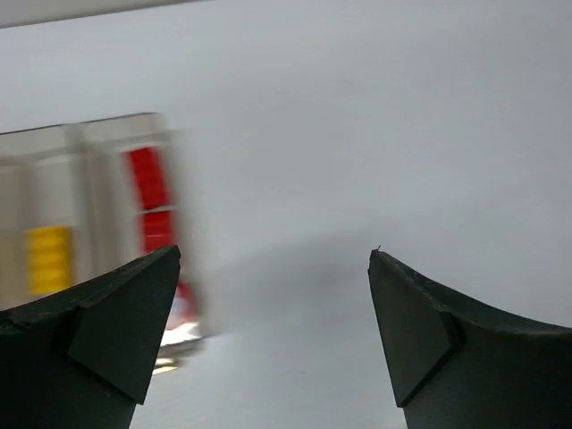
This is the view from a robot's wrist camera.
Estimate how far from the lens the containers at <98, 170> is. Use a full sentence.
From where the picture was taken, the containers at <98, 170> is about 37.9 cm away.

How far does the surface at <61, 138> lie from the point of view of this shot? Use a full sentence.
From the lens, the surface at <61, 138> is about 35.0 cm away.

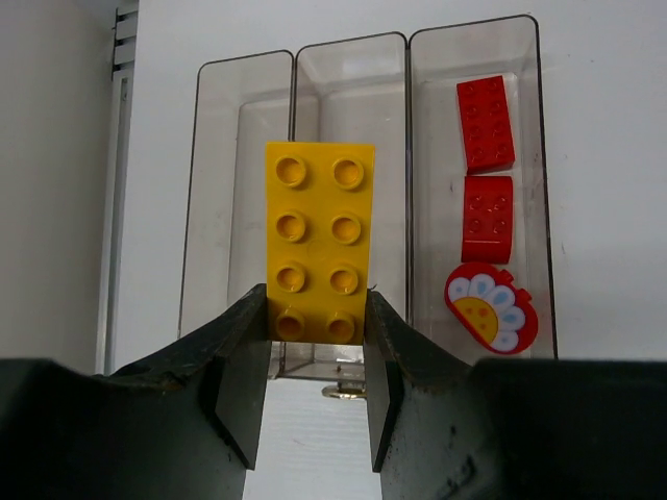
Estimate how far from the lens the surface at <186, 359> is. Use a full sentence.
From where the picture was taken, the surface at <186, 359> is about 8.1 cm away.

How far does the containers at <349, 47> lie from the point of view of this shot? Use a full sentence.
From the lens, the containers at <349, 47> is about 28.4 cm away.

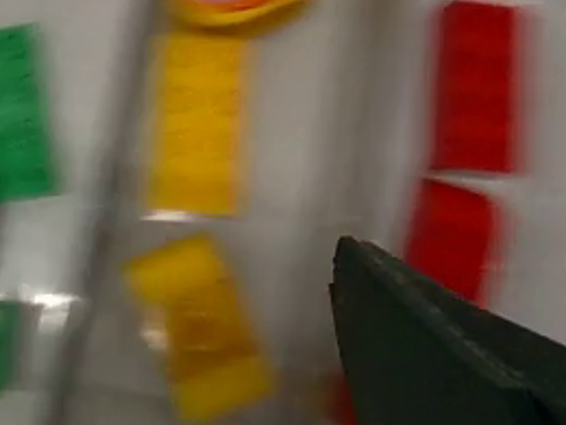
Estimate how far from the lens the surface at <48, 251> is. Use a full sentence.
From where the picture was taken, the surface at <48, 251> is about 30.9 cm away.

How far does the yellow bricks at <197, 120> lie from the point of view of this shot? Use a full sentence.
From the lens, the yellow bricks at <197, 120> is about 30.3 cm away.

